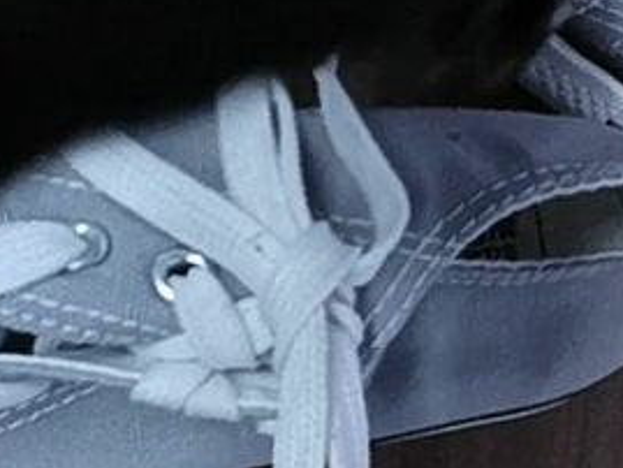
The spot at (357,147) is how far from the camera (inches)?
4.6 in.

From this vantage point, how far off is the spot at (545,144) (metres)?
0.132 m.

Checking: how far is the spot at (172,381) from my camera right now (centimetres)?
10.8 cm.

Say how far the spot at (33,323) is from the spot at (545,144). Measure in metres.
0.089 m.

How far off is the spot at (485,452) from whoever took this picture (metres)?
0.186 m.

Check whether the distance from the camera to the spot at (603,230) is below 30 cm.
Yes.

